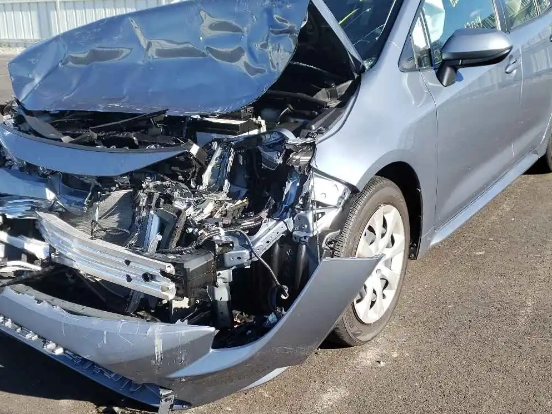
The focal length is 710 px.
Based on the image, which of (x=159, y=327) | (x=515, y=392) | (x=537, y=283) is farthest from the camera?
(x=537, y=283)

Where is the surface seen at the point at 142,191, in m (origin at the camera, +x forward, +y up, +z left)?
(3.13, 0.07, 0.60)

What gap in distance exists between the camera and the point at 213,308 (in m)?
2.99

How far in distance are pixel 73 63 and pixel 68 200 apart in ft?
3.50

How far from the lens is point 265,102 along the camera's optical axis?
363cm

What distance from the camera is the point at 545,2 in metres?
5.65

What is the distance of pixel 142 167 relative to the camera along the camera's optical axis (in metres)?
3.07

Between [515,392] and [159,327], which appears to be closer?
[159,327]

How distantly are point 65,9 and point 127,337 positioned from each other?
1947cm

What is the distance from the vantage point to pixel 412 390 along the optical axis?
3.29 meters

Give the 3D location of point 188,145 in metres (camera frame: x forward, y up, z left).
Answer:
(3.09, 0.27, 0.38)

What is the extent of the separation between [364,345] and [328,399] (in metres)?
0.54

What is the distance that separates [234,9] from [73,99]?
38.5 inches

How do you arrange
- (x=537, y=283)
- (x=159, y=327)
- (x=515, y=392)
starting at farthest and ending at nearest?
1. (x=537, y=283)
2. (x=515, y=392)
3. (x=159, y=327)

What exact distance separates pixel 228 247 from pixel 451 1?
227 centimetres

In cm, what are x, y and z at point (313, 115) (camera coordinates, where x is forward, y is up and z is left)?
(345, 44, -18)

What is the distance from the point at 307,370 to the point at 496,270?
5.57 feet

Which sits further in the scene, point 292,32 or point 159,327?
point 292,32

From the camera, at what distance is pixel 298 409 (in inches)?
124

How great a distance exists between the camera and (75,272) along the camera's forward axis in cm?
341

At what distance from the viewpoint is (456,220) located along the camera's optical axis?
4.35 meters

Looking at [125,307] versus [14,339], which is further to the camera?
[14,339]

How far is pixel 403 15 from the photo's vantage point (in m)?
3.87
